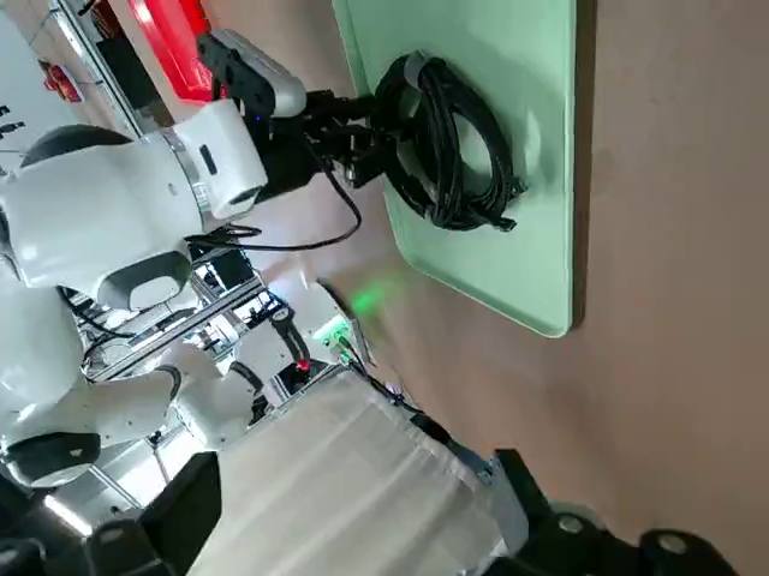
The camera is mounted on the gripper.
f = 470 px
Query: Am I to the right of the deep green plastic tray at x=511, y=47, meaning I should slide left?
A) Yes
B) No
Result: B
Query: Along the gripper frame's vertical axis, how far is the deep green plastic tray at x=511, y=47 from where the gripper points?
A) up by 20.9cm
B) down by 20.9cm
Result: A
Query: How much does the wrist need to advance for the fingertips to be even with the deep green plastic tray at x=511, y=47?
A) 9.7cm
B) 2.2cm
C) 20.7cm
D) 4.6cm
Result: C
